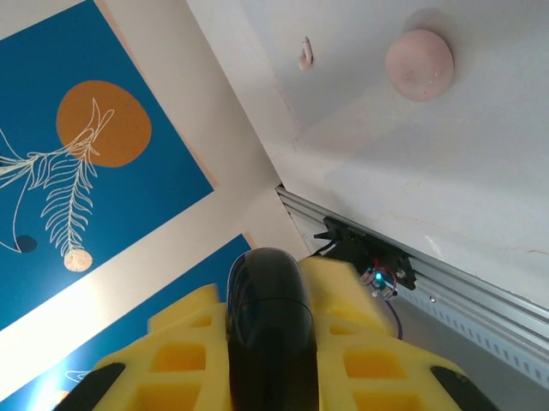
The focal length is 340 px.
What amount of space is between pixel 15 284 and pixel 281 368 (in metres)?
0.76

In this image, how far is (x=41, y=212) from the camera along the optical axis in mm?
622

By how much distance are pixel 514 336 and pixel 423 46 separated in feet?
1.03

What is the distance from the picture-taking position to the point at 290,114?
49.0cm

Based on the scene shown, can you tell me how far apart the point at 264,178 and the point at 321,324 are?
708 mm

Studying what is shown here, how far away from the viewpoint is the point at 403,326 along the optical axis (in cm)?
61.5

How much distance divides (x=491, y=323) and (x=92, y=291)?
27.25 inches

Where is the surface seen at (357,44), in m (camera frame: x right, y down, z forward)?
(0.073, -0.139, 0.289)

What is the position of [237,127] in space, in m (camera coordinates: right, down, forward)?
(-0.077, -0.170, 0.730)

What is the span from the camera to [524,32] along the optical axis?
178mm

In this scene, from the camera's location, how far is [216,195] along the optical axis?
2.445 ft

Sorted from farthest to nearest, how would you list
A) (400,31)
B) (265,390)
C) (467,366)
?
1. (467,366)
2. (400,31)
3. (265,390)

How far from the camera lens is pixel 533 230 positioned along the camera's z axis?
249 mm

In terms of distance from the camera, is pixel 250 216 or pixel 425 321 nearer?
pixel 425 321

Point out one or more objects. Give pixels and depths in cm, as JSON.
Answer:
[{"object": "case", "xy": [266, 300], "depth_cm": 7.4}]

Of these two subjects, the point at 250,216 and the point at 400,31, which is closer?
the point at 400,31

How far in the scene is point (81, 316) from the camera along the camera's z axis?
69.1 centimetres

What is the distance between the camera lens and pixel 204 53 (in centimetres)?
67.1
